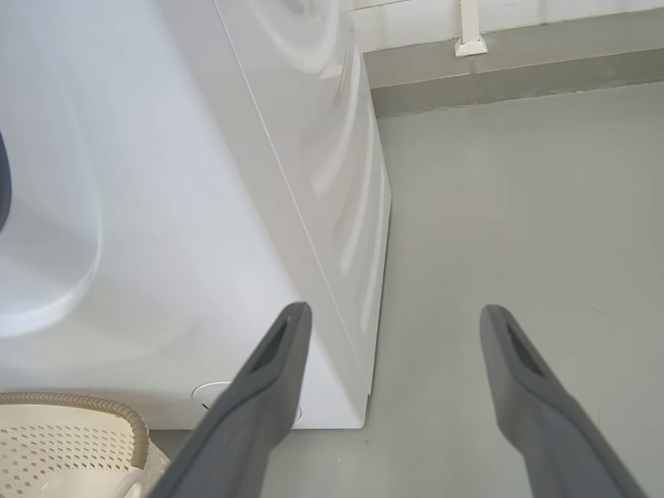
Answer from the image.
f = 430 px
Question: Give me the depth of the machine seen at (x=174, y=195).
Answer: 24.6 centimetres

Question: Find which of the basket seen at (x=43, y=448) and point (x=416, y=202) lies farther from the camera.
Answer: point (x=416, y=202)

Question: what is the distance from camera to point (x=304, y=0) minus the distance to point (x=169, y=182)
Answer: 11.7 centimetres

Question: Camera distance of point (x=466, y=179)?
Answer: 72.2 centimetres

